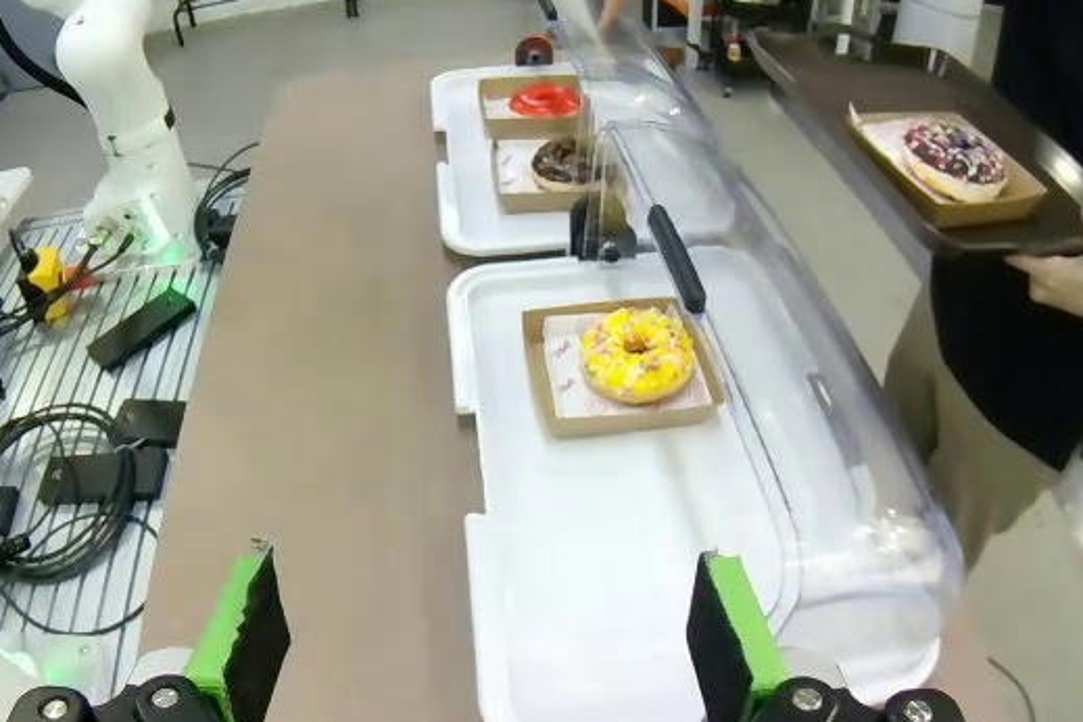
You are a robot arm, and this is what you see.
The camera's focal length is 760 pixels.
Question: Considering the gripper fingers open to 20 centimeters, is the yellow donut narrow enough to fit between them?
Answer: yes

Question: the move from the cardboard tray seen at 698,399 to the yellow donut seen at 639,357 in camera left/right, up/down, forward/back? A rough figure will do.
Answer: 5 centimeters to the left, 3 centimeters up and 1 centimeter forward

